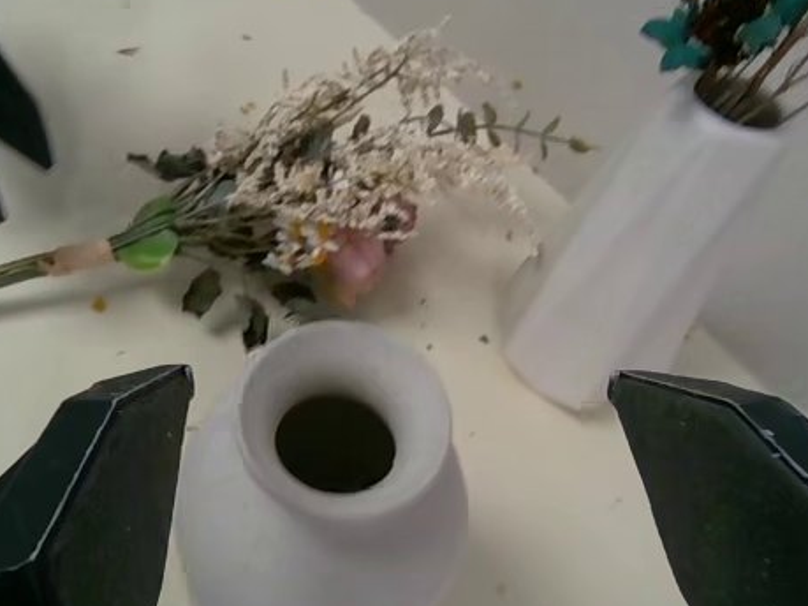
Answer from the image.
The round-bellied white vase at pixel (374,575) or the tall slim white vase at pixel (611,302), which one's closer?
the round-bellied white vase
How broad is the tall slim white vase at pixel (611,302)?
~6.4 centimetres
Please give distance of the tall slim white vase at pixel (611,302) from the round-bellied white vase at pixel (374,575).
~18.1 centimetres
